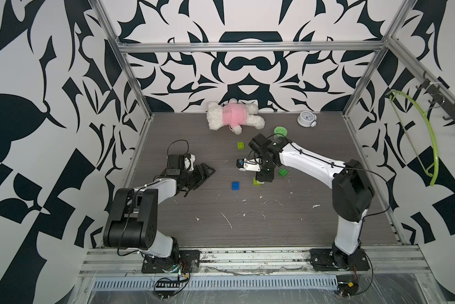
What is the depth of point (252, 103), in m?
1.226
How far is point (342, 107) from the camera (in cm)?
126.0
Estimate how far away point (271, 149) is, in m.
0.647
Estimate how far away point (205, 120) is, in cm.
112.8
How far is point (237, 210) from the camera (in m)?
0.878
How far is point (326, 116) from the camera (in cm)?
123.3
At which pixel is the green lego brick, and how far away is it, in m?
(282, 172), 0.968 m
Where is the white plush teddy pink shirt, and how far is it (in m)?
(235, 115), 1.096 m
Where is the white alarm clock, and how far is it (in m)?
(305, 118), 1.159 m
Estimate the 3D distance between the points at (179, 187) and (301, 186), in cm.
54.4
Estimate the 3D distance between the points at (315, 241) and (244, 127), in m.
0.622
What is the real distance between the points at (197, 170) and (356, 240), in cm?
58.6
